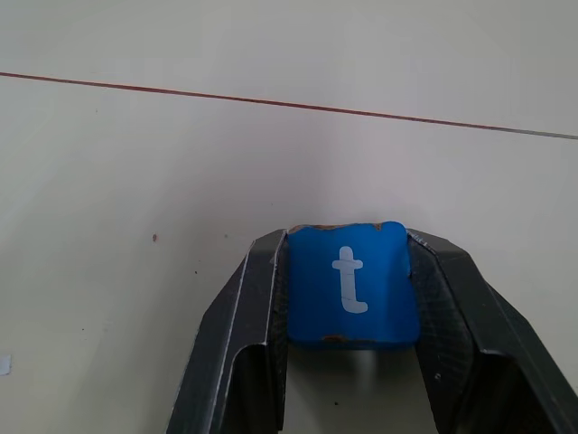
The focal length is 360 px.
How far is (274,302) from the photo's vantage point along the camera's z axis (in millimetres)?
69

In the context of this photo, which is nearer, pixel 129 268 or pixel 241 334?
pixel 241 334

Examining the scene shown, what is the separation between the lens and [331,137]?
13.0 centimetres

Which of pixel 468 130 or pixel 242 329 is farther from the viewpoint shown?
pixel 468 130

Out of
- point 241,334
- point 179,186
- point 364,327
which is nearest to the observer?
point 241,334

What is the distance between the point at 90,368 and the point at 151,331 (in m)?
0.017

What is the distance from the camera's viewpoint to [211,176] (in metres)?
0.123

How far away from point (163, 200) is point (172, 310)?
0.038 m

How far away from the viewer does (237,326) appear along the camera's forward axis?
0.063m

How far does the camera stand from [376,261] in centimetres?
9.3

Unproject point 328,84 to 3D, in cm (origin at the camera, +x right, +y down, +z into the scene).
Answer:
(1.7, -5.3, 14.2)

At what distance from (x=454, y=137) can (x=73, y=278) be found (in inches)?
5.27

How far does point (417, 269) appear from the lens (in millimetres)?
87

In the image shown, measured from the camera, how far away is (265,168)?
124 mm

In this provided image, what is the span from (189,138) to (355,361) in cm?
9.4

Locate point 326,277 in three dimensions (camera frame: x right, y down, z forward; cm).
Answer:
(1.1, 1.6, 9.2)

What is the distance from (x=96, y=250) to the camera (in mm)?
108

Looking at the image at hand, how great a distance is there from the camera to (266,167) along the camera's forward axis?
0.409 ft

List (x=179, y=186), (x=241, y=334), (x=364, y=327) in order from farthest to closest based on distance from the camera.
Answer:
(x=179, y=186) → (x=364, y=327) → (x=241, y=334)

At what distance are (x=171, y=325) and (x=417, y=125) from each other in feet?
0.355

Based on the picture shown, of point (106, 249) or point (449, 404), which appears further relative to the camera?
point (106, 249)

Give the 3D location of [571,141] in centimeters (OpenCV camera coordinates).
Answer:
(10.4, -2.7, 12.7)

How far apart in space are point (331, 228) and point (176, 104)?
0.084 m
